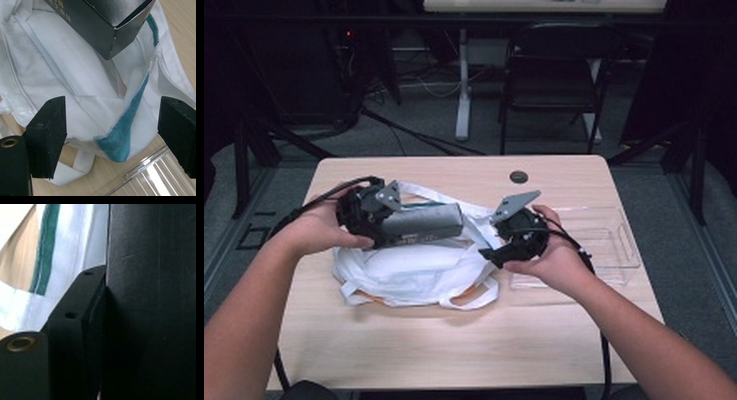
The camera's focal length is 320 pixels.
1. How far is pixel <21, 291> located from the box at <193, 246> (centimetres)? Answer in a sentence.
The distance separating pixel <21, 291> and the box at <193, 246> is roughly 12.4 cm.
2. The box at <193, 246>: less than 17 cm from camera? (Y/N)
Y.
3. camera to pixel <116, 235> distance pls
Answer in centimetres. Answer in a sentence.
Looking through the camera, pixel <116, 235> is about 9.6 cm away.
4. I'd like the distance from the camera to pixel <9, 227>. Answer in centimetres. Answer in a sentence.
Measured from the camera, pixel <9, 227> is 32.4 cm away.
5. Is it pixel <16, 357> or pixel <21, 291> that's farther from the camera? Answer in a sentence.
Of the two, pixel <16, 357> and pixel <21, 291>, the farther is pixel <21, 291>.
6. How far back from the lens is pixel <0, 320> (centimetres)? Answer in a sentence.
Measured from the camera, pixel <0, 320> is 19.2 cm away.
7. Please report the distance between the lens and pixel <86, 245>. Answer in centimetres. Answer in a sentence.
The camera is separated from pixel <86, 245> by 21.4 cm.
